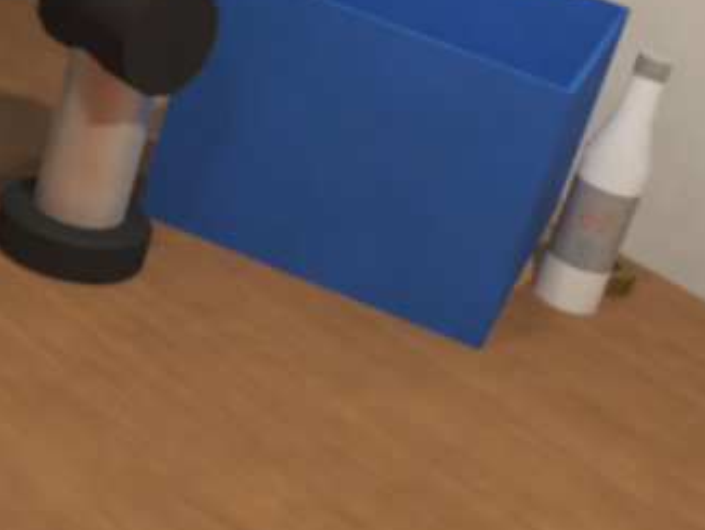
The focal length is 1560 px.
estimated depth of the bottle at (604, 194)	1.31 meters
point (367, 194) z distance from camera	1.21 meters
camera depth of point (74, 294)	1.11 meters
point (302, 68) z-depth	1.20 meters
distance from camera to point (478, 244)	1.20 meters
